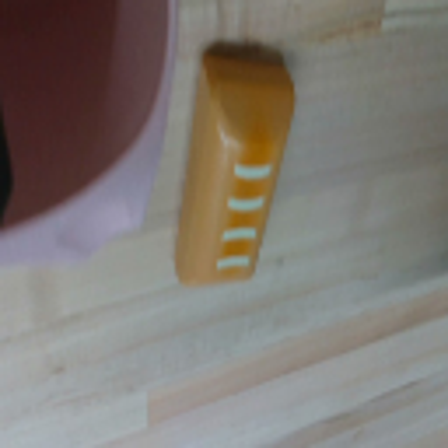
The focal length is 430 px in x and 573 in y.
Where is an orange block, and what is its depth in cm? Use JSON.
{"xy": [229, 166], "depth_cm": 20.6}
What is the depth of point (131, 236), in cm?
24.2
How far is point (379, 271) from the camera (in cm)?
33.8
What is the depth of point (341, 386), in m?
0.404
